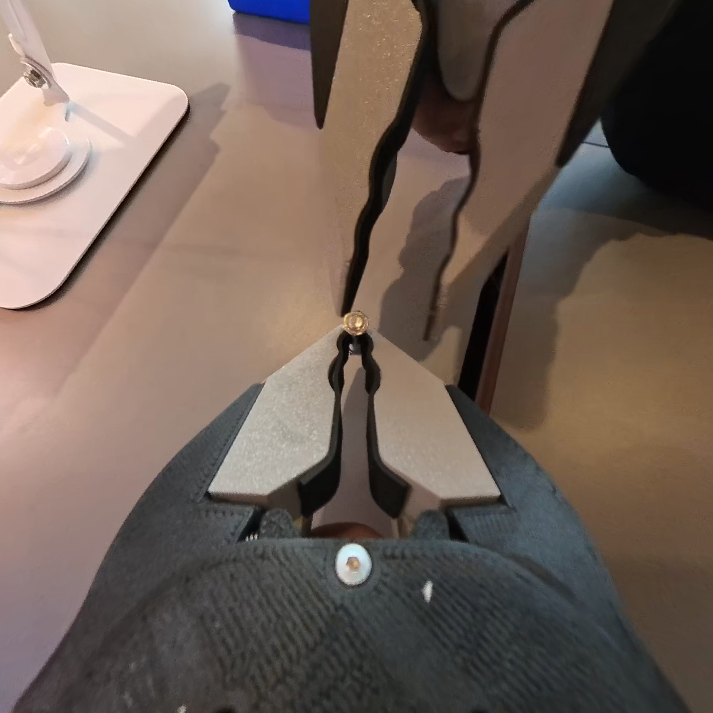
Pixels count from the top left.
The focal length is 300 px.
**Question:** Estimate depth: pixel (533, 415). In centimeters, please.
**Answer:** 16.8 centimetres, roughly.

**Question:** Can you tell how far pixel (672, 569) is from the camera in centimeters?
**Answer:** Depth: 14.3 centimetres.

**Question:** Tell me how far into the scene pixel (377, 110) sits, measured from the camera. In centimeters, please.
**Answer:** Depth: 9.4 centimetres.

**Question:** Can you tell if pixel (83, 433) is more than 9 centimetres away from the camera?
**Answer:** Yes.

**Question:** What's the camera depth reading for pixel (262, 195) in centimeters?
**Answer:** Its depth is about 22.5 centimetres.

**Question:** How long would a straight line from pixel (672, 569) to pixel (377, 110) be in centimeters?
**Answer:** That's roughly 23.6 centimetres.

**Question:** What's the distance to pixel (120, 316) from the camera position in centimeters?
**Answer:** Maybe 19.7 centimetres.

